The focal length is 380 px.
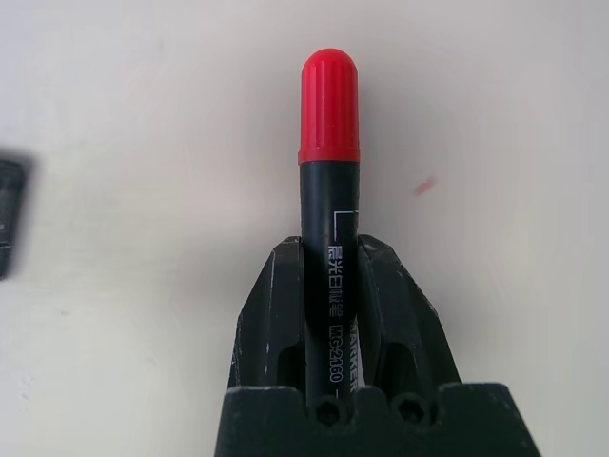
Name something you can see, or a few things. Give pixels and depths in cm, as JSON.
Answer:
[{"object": "red marker", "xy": [330, 191], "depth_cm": 11.2}]

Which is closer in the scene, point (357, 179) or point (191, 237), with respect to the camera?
point (357, 179)

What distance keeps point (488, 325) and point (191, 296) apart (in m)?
0.13

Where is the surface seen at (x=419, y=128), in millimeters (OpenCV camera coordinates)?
(50, -42, 156)

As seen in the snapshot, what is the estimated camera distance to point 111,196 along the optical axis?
0.14 meters

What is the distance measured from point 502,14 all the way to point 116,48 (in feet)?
0.53

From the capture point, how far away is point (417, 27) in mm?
155

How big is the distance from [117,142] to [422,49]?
5.01 inches

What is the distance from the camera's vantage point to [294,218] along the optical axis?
0.484ft

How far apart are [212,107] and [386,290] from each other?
0.10m

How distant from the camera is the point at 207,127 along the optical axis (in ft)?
0.47

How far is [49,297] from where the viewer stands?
134 mm

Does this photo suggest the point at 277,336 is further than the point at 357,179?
No

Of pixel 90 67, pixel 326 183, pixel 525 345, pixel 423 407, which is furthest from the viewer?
pixel 525 345

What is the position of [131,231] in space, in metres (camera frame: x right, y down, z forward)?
(-0.062, 0.001, 0.138)

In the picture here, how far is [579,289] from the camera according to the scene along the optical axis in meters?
0.17

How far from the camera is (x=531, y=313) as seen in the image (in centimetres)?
16.7

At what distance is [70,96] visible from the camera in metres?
0.13
